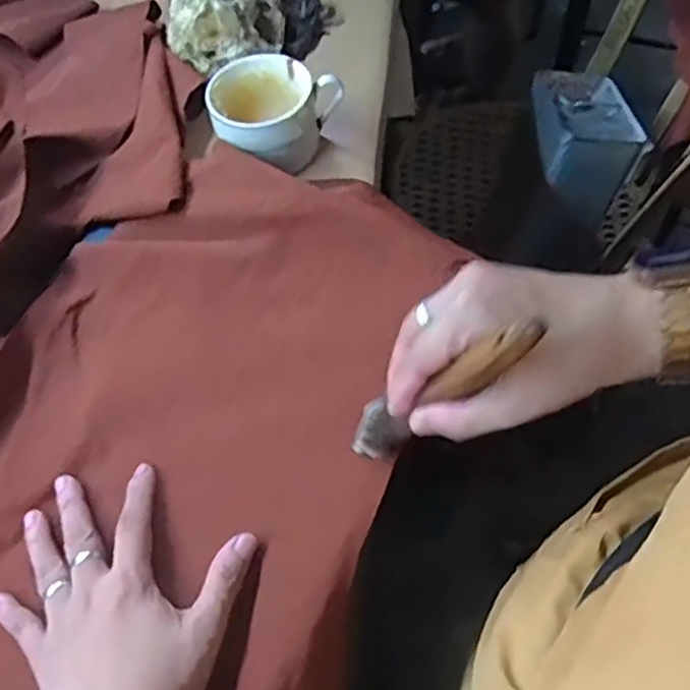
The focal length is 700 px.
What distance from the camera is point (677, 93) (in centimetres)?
95.6

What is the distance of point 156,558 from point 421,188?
2.558 feet

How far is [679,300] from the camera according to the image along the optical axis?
1.029ft

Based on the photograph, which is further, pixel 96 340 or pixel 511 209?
pixel 511 209

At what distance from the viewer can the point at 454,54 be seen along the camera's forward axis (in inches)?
64.06

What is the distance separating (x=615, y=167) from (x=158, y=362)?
622 mm

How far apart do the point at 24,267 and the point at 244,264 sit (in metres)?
0.178

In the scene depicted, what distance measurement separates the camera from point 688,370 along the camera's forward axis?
1.062ft

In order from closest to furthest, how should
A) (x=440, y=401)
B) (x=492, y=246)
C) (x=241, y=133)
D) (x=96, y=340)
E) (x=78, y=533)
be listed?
1. (x=440, y=401)
2. (x=78, y=533)
3. (x=96, y=340)
4. (x=241, y=133)
5. (x=492, y=246)

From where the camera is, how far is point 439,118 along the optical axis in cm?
110.8

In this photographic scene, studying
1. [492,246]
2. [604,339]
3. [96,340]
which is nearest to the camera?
[604,339]

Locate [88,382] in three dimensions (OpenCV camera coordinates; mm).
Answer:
(-172, 25, 469)

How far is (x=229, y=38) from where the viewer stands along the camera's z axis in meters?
0.622

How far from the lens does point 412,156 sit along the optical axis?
109.5 centimetres

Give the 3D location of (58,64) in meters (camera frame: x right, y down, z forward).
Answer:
(-0.267, -0.261, 0.651)

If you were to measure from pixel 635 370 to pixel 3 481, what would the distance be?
1.197ft

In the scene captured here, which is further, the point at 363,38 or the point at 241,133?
the point at 363,38

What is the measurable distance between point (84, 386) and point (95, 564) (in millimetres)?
125

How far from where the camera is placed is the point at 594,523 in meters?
0.333

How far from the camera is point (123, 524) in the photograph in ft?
1.338

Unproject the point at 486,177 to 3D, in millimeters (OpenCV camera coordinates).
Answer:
(216, -254, 1061)

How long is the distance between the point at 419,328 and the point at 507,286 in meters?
0.055

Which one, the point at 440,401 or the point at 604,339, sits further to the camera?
the point at 440,401
